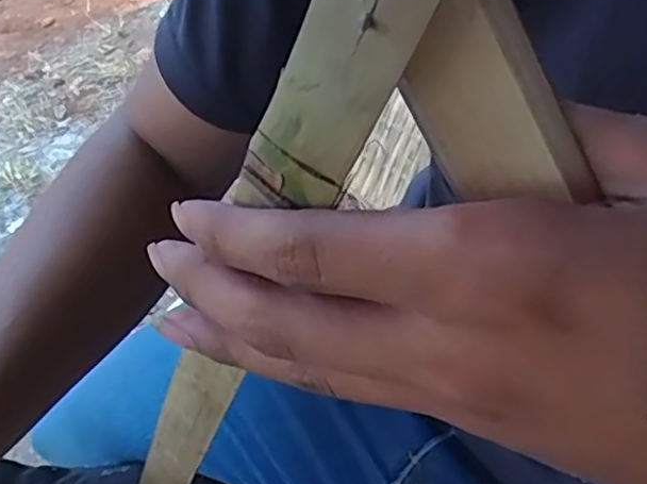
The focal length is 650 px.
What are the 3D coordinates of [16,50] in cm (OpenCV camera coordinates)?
(-111.4, -69.5, 225.5)

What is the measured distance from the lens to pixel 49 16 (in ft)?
8.02

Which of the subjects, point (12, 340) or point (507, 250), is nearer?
point (507, 250)

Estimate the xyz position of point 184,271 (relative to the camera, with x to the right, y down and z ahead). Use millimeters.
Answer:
(-38, 8, 173)

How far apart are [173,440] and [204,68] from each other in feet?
0.55

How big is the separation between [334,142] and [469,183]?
36 millimetres

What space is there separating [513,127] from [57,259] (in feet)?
0.77

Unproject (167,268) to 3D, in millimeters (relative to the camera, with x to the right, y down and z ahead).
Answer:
(-44, 7, 178)

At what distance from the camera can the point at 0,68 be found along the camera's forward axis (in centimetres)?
216.4

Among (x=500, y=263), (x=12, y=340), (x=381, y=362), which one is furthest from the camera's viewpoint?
(x=12, y=340)

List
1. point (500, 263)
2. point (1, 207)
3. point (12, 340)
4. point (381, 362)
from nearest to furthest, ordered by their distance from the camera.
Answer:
1. point (500, 263)
2. point (381, 362)
3. point (12, 340)
4. point (1, 207)

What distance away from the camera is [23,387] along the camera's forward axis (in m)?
0.28

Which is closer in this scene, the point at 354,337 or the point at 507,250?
the point at 507,250

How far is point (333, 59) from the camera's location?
0.13m

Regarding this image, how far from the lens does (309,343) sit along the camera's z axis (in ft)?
0.49

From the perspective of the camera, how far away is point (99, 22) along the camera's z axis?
2383 mm

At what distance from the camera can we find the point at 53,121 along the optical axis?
6.442 feet

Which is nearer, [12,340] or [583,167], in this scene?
[583,167]

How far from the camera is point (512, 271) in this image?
0.403 ft

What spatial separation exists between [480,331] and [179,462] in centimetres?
17.9

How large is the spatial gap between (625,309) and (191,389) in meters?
0.15

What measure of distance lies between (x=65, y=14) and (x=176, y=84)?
247.5cm

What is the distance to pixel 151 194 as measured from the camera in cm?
33.4
